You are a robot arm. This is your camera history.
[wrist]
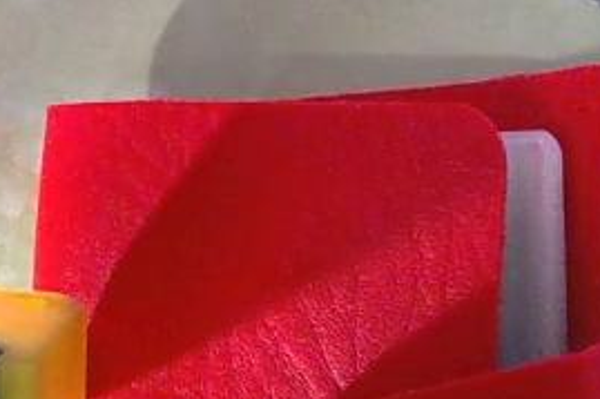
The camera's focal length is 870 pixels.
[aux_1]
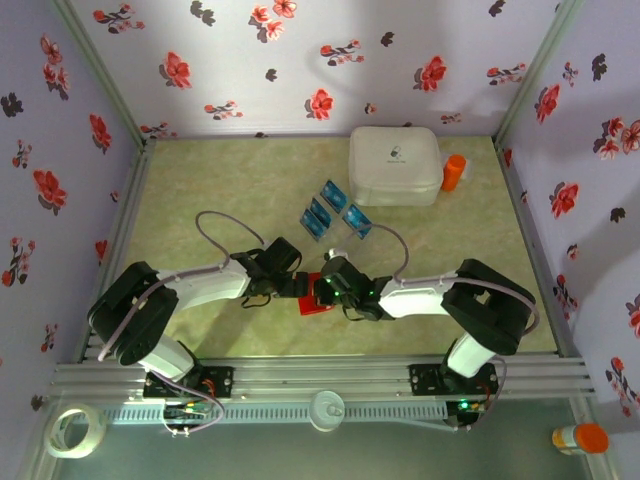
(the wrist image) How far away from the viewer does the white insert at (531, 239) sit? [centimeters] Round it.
approximately 9 centimeters
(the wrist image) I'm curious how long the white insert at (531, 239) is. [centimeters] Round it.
approximately 2 centimeters
